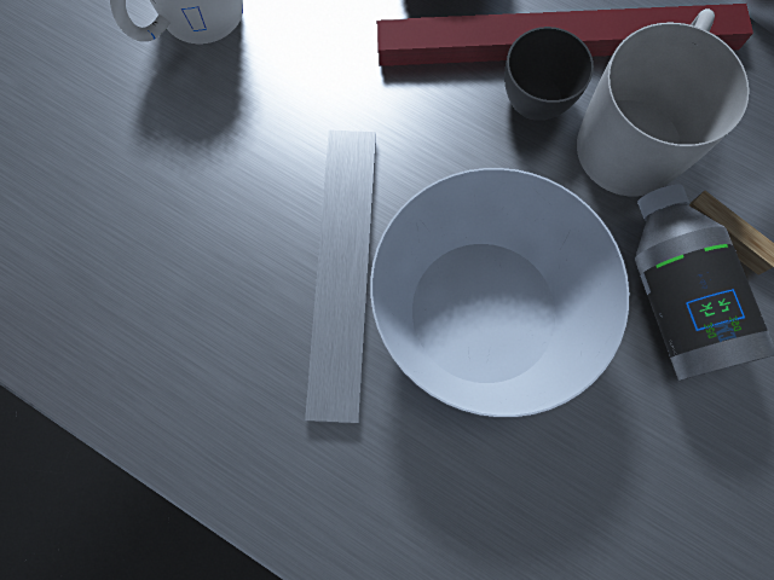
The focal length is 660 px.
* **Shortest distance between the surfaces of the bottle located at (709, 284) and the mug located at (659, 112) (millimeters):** 8 mm
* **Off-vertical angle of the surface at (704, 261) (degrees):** 81°
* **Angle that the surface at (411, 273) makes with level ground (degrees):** 61°
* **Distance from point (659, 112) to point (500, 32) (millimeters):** 134 mm
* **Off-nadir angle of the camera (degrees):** 15°
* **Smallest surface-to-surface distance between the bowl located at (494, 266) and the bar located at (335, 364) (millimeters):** 26 mm
